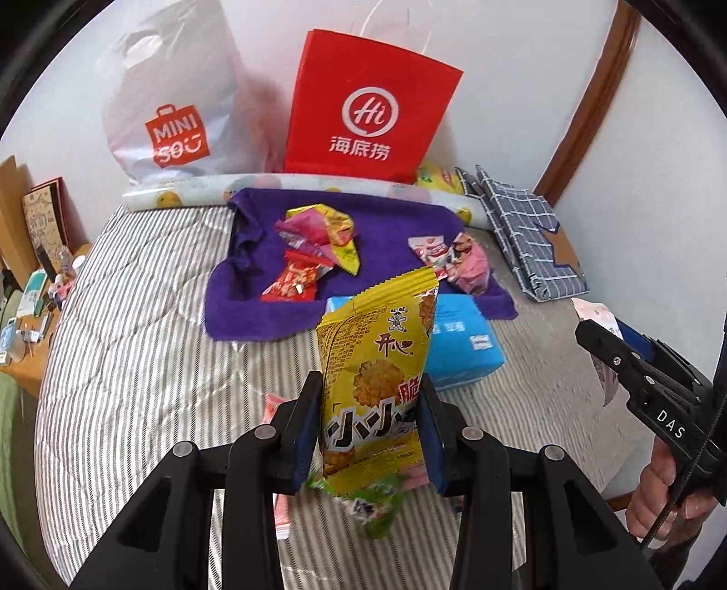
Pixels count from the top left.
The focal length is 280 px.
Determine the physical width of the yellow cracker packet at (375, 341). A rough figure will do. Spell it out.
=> Three centimetres.
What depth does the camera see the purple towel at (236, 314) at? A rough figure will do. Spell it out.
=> Twenty-two centimetres.
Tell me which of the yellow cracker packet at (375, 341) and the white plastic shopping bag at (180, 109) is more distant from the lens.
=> The white plastic shopping bag.
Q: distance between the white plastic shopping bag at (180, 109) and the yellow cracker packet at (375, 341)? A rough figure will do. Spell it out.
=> Thirty-nine centimetres.
